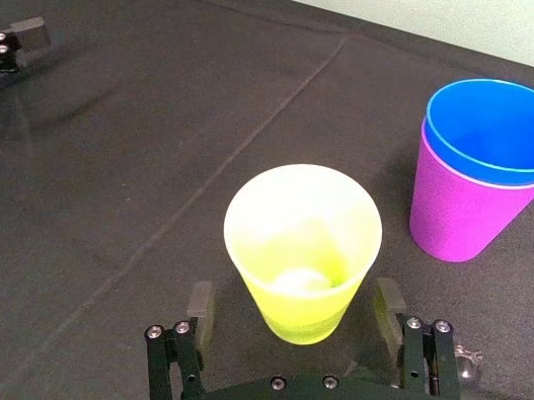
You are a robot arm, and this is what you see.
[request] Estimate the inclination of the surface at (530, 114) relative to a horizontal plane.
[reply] ~85 deg
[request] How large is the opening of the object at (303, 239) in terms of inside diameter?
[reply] ~0.057 meters
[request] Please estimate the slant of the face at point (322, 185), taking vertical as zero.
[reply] ~12 deg
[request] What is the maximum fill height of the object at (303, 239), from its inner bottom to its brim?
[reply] ~0.078 meters
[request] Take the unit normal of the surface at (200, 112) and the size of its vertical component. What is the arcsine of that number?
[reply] ~90 deg
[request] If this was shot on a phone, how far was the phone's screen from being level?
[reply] ~37 deg
